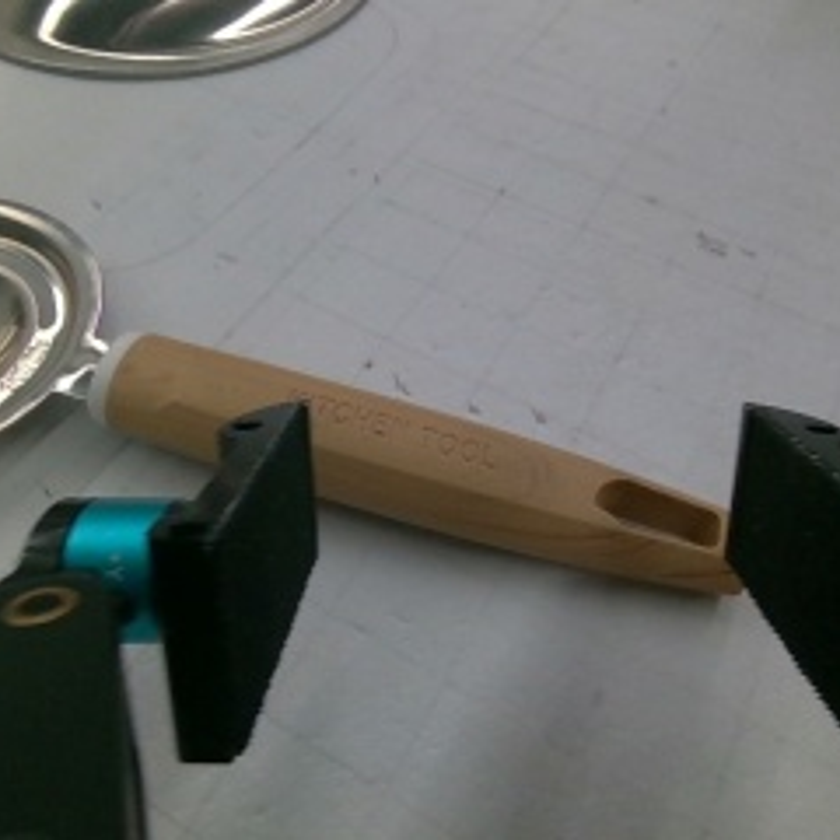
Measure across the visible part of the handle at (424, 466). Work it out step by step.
True size: about 2.0 cm
Endpoints: (408, 521), (440, 413)
Size in the image = sqrt((440 - 408)^2 + (521 - 413)^2) = 113 px
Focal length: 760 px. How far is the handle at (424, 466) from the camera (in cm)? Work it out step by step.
Depth = focal length * true size / size in the image = 760 * 2.0 / 113 = 13.5 cm
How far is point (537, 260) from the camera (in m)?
0.187
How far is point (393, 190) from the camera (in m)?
0.199
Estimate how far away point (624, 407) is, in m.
0.164
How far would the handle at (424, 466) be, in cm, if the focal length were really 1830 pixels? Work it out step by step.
Depth = focal length * true size / size in the image = 1830 * 2.0 / 113 = 32.4 cm
